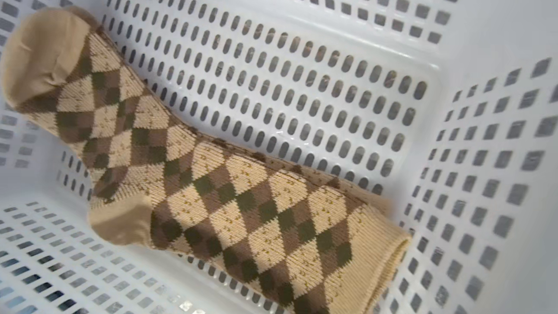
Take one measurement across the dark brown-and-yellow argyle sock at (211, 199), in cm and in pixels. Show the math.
True size: about 28.4 cm
Edge pixels: (0, 66), (375, 302)
Size in pixels = sqrt((375 - 0)^2 + (302 - 66)^2) = 443 px
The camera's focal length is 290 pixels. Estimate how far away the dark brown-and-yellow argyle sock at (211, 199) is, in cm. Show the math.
Depth = focal length * true size / size in pixels = 290 * 28.4 / 443 = 18.6 cm
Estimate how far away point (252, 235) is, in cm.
18.4
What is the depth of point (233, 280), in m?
0.206
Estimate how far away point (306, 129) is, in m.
0.190
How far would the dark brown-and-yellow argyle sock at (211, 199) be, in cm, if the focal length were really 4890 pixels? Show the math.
Depth = focal length * true size / size in pixels = 4890 * 28.4 / 443 = 313.5 cm
